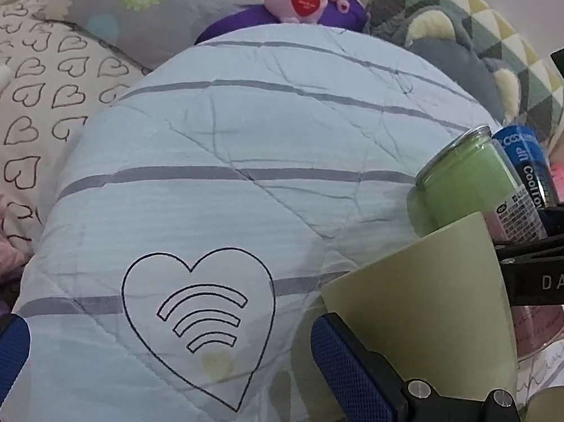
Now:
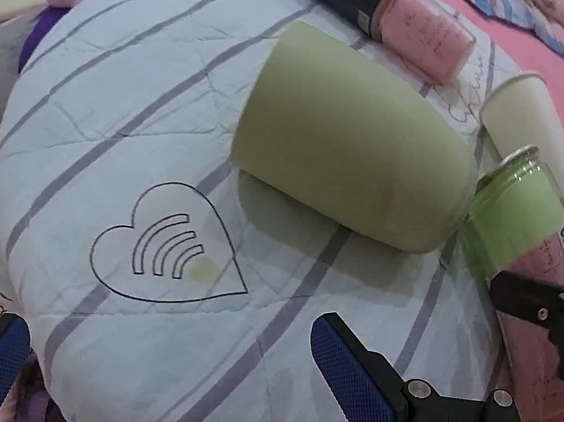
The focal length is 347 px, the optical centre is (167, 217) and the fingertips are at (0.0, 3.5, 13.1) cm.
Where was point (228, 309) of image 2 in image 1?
[208, 412]
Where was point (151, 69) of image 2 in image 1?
[315, 135]
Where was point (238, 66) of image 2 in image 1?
[388, 195]
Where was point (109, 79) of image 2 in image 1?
[274, 114]
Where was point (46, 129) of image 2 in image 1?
[185, 112]
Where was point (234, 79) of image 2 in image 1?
[378, 206]
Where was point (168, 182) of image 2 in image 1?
[254, 256]
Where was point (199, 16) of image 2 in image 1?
[388, 119]
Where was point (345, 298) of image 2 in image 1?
out of view
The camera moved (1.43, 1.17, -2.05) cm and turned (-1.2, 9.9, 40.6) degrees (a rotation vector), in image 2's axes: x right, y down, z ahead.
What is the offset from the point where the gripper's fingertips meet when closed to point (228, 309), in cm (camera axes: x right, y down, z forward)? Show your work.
Match in image 1: (208, 412)
Lens distortion: too large to triangulate
Depth ≈ 14.3 cm
Right of the camera = (x - centre x) · depth / focal length = (228 - 167) · 14.3 / 347 = 2.5 cm
Down from the camera = (y - centre y) · depth / focal length = (309 - 217) · 14.3 / 347 = 3.8 cm
Offset = (right, down, depth) - fingertips = (2.5, 3.8, 14.3) - (0.0, 3.5, 13.1) = (2.5, 0.3, 1.2) cm
Would closing now pinch that exact spot? maybe
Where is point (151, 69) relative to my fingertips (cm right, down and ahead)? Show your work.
Match in image 1: (315, 135)
Lens distortion: too large to triangulate
Depth ≈ 22.0 cm
Right of the camera ≈ -1.1 cm
Down from the camera ≈ -10.0 cm
Offset = (right, down, depth) - fingertips = (-1.1, -10.0, 22.0) - (0.0, 3.5, 13.1) = (-1.1, -13.5, 8.9) cm
Would closing now pinch that exact spot? no
